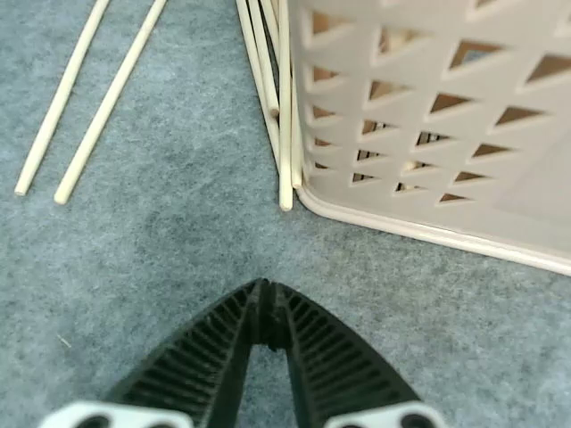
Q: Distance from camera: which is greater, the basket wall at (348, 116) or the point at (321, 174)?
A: The point at (321, 174)
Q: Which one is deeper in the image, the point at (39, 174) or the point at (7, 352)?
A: The point at (39, 174)
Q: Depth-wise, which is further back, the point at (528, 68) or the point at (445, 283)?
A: The point at (445, 283)
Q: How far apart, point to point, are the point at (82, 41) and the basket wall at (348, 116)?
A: Approx. 19.5 cm
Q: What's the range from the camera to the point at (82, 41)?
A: Approx. 23.2 cm
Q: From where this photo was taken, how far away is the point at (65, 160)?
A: Approx. 19.6 cm
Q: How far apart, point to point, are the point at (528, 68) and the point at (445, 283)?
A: Approx. 9.7 cm
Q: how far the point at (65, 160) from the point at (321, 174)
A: Approx. 13.0 cm
